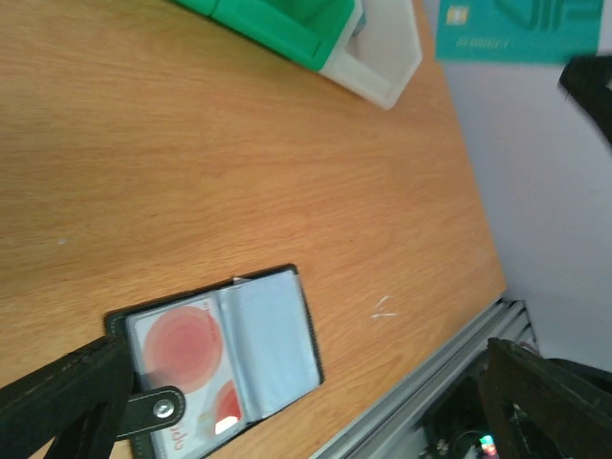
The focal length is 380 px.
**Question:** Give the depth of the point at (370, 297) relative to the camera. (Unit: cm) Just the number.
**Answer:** 38.9

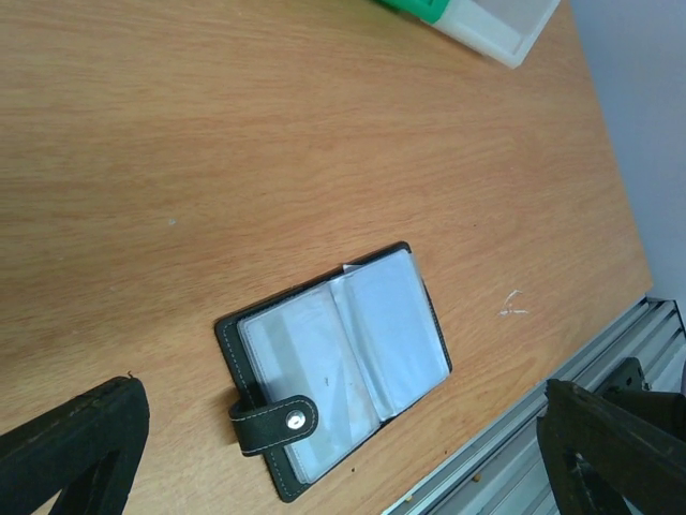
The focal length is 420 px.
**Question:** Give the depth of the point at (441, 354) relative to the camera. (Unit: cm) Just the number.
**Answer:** 29.6

